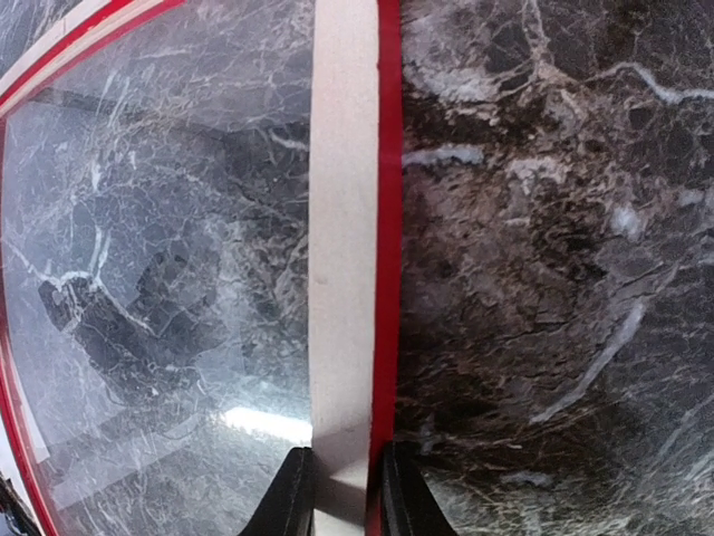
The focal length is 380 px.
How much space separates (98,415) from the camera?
0.165 meters

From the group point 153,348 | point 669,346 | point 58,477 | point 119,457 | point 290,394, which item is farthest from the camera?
point 58,477

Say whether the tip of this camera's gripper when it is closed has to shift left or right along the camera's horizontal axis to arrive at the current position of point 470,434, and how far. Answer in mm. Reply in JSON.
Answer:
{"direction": "right", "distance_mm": 33}

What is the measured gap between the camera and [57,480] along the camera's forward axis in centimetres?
21.8

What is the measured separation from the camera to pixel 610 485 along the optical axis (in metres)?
0.077

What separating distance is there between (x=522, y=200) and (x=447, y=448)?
0.068m

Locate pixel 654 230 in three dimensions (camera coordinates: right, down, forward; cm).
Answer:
(7.3, -0.9, 7.1)

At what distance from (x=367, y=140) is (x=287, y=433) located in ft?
0.301

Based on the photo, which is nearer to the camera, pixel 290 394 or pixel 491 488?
pixel 491 488

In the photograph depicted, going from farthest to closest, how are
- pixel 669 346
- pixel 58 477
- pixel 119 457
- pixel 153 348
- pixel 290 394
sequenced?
1. pixel 58 477
2. pixel 119 457
3. pixel 153 348
4. pixel 290 394
5. pixel 669 346

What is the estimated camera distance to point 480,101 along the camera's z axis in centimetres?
8.4

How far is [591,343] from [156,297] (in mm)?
143

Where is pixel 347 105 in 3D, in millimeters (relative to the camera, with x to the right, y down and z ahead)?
(0, -39, 85)

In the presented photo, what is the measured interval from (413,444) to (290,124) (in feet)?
0.321

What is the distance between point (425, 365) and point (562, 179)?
58mm

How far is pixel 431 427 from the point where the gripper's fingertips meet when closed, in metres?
0.024

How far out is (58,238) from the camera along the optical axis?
16.5 cm

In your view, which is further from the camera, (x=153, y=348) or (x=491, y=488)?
(x=153, y=348)

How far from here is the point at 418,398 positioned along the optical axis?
97 mm

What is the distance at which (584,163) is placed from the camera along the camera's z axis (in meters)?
0.076

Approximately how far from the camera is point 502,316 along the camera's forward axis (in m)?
0.088

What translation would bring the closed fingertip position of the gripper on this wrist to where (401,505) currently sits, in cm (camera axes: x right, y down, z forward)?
(1.1, -0.4, -2.6)

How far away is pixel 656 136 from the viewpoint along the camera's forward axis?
2.67 inches

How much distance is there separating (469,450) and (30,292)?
0.849 ft

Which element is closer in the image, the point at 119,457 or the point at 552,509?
the point at 552,509

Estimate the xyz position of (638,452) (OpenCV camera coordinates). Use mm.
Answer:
(79, 50, 74)

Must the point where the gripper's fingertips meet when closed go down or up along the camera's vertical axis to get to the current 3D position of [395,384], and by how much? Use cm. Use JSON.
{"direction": "up", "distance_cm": 2.1}
